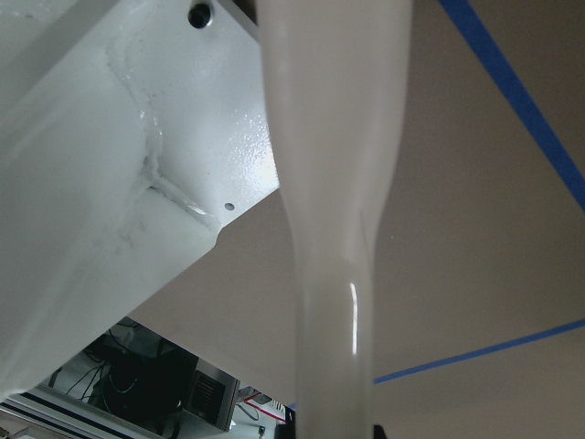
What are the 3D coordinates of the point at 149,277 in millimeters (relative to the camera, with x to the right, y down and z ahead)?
(-86, 36, 253)

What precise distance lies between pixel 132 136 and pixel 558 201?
0.267 m

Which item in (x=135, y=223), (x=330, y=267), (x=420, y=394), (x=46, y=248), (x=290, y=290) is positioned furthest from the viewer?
(x=420, y=394)

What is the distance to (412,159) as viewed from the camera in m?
0.262

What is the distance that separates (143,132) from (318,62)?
0.428ft

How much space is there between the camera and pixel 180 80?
234 mm

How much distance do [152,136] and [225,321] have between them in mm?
220

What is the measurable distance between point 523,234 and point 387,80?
0.174m

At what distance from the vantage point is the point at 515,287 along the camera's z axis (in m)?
0.328

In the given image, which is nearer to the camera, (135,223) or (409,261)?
(135,223)

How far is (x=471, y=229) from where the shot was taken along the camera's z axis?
29.3 centimetres

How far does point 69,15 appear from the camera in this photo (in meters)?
0.156

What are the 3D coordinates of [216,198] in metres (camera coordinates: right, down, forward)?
(-0.053, -0.013, 0.290)

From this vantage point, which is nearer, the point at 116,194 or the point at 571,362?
the point at 116,194

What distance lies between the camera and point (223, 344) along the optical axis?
1.474 ft

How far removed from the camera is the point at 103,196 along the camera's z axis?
0.765 feet

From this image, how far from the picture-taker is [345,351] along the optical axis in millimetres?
142

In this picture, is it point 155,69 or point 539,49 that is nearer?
point 539,49

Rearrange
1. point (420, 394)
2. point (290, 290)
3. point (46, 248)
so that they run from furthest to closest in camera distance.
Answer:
1. point (420, 394)
2. point (290, 290)
3. point (46, 248)

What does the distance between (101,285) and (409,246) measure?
8.20 inches

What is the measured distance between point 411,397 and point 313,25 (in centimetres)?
42.7

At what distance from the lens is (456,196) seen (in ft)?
0.907

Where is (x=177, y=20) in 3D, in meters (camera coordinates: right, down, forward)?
(-0.058, -0.098, 0.210)
